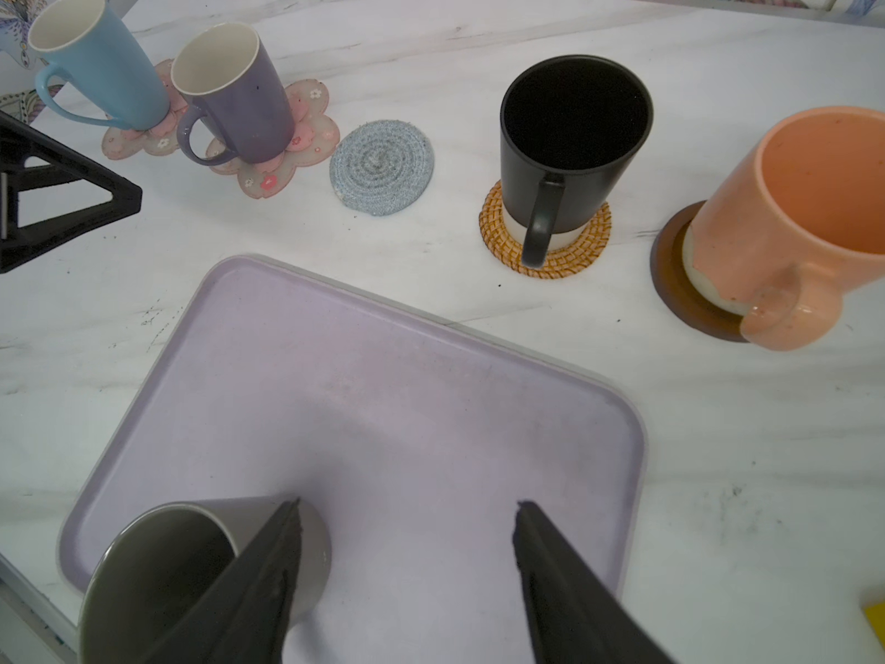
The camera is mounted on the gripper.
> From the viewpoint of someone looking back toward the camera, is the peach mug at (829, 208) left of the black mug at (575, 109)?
Yes
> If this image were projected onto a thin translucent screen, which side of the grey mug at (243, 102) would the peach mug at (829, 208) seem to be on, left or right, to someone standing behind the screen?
Left
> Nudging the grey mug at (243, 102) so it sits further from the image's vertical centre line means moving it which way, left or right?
Left
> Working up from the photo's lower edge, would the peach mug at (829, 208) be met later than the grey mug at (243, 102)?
No
